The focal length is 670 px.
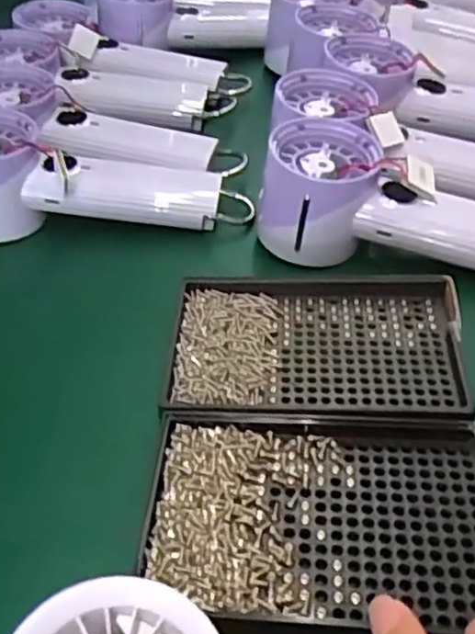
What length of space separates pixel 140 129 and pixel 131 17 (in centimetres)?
15.4

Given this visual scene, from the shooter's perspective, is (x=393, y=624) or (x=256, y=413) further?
(x=256, y=413)

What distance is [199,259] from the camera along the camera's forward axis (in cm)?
43.7

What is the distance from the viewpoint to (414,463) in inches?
11.04

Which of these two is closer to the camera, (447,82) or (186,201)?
(186,201)

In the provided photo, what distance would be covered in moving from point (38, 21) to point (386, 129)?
0.321 meters

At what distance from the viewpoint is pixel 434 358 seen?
32.2 centimetres

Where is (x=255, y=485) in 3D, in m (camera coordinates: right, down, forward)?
(0.008, 0.069, 0.274)

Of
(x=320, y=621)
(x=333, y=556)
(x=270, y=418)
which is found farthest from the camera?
(x=270, y=418)

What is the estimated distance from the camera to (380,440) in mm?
290

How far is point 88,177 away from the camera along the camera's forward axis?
1.362ft

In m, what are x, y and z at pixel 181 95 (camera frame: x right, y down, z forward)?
(-0.043, -0.169, 0.519)

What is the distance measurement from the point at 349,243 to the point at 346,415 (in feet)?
0.438

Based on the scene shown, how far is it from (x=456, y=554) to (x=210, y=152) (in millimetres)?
298

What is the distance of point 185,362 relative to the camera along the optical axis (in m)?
0.317

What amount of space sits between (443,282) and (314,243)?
0.075 m

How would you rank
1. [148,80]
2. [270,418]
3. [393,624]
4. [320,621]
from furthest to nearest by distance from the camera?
[148,80], [270,418], [320,621], [393,624]

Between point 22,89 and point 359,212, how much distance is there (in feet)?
0.844

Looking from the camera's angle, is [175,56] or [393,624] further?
[175,56]

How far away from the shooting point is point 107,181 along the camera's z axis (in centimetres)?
41.4

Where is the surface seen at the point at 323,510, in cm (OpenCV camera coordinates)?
(3.4, 7.7, 26.5)

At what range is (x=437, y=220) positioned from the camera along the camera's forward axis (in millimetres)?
368

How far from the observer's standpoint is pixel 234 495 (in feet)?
0.883
